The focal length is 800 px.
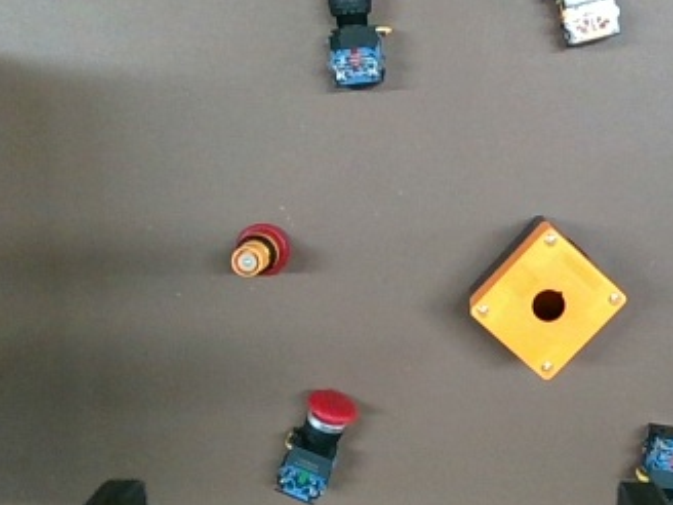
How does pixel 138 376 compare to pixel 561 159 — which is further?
pixel 138 376

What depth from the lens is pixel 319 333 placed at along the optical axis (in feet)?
1.97

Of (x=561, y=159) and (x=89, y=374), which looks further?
(x=89, y=374)

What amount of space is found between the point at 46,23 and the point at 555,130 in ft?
1.20

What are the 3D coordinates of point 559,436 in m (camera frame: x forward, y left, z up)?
(0.587, -0.168, -0.139)

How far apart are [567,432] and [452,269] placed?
153mm

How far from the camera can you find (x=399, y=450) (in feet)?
2.00

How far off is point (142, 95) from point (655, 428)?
1.464 ft

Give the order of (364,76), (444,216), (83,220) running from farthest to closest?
(83,220) → (444,216) → (364,76)

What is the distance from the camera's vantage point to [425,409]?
0.60 m

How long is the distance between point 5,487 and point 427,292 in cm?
36.6

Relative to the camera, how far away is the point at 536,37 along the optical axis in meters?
0.54

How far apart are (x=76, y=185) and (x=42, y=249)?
0.06 metres

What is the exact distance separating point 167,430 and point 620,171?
39.1 cm

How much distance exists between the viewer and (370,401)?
1.980ft

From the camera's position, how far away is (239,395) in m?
0.62

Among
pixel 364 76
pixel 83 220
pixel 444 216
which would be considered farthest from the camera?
pixel 83 220

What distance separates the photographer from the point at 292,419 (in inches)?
24.22

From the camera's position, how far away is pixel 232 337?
24.00 inches

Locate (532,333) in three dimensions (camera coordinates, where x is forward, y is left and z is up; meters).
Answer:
(0.512, -0.129, -0.053)

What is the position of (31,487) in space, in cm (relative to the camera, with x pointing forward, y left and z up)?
(65.8, 23.4, -18.2)

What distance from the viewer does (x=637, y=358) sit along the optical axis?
1.861 ft

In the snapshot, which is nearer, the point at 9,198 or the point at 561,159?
the point at 561,159
